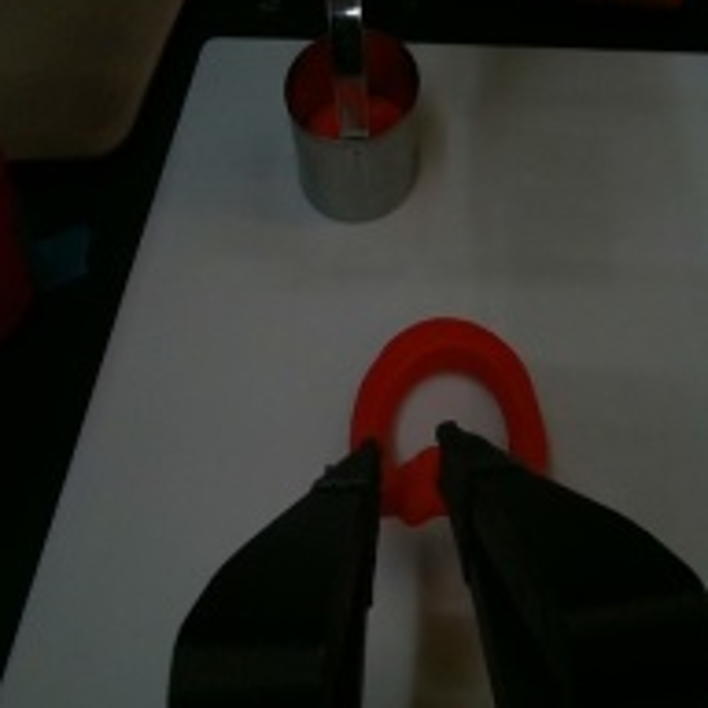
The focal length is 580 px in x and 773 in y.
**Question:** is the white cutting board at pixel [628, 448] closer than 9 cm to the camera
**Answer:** no

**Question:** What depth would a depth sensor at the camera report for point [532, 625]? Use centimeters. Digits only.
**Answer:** 8.2

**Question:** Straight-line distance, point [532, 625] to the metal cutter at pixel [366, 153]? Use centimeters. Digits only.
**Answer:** 17.1

